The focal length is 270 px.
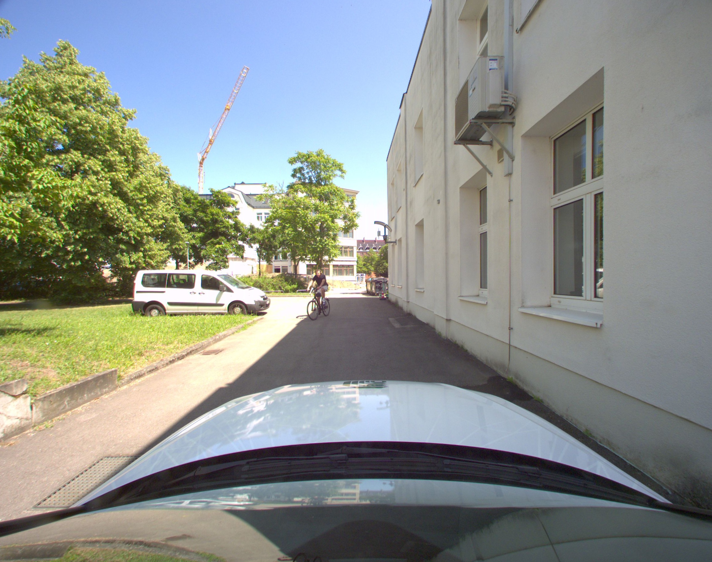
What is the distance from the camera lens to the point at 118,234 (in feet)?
49.4

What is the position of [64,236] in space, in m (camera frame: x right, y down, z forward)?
(-5.81, -0.83, 5.21)

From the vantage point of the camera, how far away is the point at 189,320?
27.5 feet

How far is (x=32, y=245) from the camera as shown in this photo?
41.7 feet

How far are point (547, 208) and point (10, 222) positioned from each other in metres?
7.98

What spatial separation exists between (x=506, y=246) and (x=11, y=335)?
28.4 feet

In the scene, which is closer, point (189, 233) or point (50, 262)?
point (50, 262)

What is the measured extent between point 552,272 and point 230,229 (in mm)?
27313

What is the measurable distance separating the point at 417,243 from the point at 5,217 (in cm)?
931

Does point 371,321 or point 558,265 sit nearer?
point 558,265

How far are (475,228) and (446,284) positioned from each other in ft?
4.51

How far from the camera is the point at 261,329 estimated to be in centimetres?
813

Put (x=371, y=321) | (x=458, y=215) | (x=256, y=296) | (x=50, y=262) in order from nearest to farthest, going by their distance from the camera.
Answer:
1. (x=458, y=215)
2. (x=371, y=321)
3. (x=256, y=296)
4. (x=50, y=262)

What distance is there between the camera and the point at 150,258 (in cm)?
1602

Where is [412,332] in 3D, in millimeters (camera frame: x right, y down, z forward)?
(1353, 1370, 6985)

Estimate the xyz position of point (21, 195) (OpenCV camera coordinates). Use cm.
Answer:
(-576, -141, 452)

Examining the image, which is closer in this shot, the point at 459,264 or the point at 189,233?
the point at 459,264

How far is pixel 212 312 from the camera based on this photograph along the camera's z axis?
1023 cm

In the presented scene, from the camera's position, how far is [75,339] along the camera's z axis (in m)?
5.08

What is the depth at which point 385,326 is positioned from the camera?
26.5ft

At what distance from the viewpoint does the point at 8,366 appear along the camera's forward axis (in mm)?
3210

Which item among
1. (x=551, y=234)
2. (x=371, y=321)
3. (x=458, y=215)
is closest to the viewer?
(x=551, y=234)

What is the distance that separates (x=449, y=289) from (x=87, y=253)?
17683 millimetres
